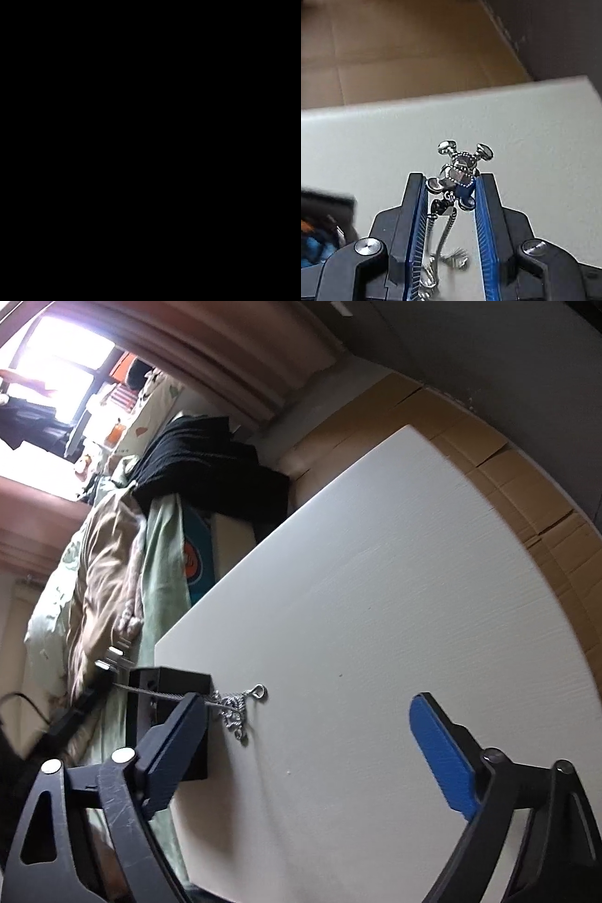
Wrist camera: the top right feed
Q: Need depth of the white desk seen at column 554, row 132 from the camera.
1: 0.32 meters 2: 0.57 meters
A: 1: 0.32 meters
Q: Depth to the point at column 552, row 105, please.
1: 0.33 meters 2: 0.16 meters
A: 1: 0.33 meters
Q: Could you check which is nearer to the camera, the point at column 304, row 75 or the point at column 519, row 152?
1: the point at column 304, row 75 2: the point at column 519, row 152
A: 2: the point at column 519, row 152
Q: What's the z-distance of the point at column 370, row 38 from the camera?
1: 0.50 meters 2: 0.15 meters 3: 0.91 meters 4: 0.27 meters
A: 3: 0.91 meters
Q: What distance is the point at column 563, row 25 from the camera at?
1: 0.43 meters 2: 1.54 meters 3: 0.81 meters
A: 3: 0.81 meters
Q: Report the depth value at the point at column 399, row 17.
1: 0.48 meters 2: 0.98 meters
A: 2: 0.98 meters
Q: What is the true 3D distance from the point at column 370, row 38 to the point at column 519, row 152?
1: 0.76 meters 2: 0.35 meters 3: 0.16 meters 4: 0.08 meters
A: 1: 0.76 meters
Q: Give me the range from the camera to the point at column 562, row 265.
1: 0.08 meters 2: 0.04 meters
A: 1: 0.08 meters
